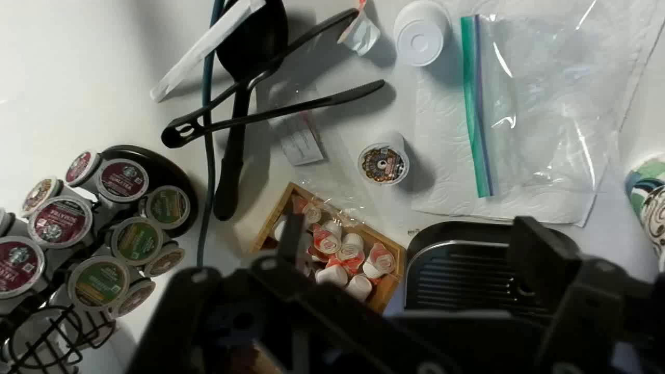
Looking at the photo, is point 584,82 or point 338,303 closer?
point 338,303

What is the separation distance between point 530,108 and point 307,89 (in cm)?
21.5

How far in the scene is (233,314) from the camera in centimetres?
11.2

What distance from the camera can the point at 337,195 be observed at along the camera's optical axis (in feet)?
1.478

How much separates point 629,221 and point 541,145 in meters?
0.135

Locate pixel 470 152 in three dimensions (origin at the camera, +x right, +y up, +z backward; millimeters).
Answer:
(139, 37, -389)

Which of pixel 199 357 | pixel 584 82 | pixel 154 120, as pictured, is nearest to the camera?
pixel 199 357

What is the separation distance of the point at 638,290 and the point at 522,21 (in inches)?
11.05

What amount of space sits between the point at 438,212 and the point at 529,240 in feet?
0.970

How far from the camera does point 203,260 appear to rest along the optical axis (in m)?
0.549

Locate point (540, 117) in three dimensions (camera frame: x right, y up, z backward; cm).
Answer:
(19.3, 6.7, -35.8)

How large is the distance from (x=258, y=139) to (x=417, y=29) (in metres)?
0.211

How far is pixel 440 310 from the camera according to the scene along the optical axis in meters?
0.463

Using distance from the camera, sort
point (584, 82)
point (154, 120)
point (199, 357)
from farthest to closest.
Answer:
point (154, 120) → point (584, 82) → point (199, 357)

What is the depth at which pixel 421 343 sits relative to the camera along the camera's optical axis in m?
0.076

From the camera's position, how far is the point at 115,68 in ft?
1.367

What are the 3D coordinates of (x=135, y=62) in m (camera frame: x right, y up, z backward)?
(-0.214, 0.135, -0.409)

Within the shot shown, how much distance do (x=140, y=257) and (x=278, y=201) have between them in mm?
159

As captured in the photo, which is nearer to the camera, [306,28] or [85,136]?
[306,28]

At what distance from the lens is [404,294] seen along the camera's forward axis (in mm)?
462

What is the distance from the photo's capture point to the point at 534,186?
393 millimetres

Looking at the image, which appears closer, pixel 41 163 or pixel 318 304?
pixel 318 304

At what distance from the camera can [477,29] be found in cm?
33.0
